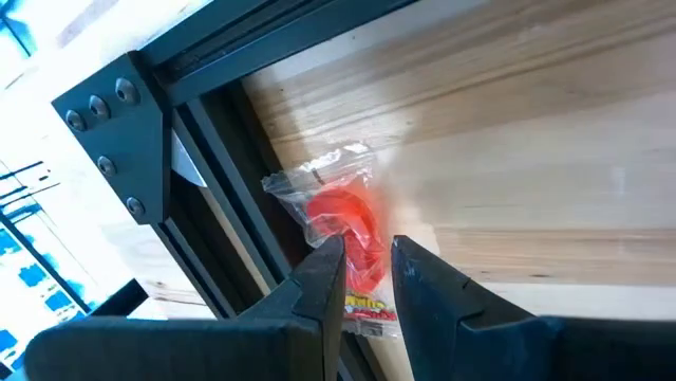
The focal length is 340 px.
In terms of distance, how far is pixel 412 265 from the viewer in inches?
3.22

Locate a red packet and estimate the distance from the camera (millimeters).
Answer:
[345, 222], 119 millimeters

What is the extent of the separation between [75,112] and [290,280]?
0.118 m

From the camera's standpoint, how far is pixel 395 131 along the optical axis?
105mm

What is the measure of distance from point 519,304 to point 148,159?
0.474 feet

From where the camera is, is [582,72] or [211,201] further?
[211,201]

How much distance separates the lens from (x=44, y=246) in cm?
231.5

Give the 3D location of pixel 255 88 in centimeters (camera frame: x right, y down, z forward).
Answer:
(-3.0, -3.6, 11.8)

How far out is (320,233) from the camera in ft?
0.414

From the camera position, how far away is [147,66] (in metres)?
0.105

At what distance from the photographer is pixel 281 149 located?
0.128m

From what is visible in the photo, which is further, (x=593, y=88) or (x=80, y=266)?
(x=80, y=266)

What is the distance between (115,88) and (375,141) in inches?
3.38

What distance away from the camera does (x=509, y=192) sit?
0.099 metres

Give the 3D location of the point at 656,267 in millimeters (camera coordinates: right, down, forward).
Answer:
(87, 20, 93)

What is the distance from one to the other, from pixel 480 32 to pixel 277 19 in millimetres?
49

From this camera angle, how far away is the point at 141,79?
0.105 metres

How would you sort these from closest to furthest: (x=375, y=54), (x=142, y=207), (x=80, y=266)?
(x=375, y=54), (x=142, y=207), (x=80, y=266)
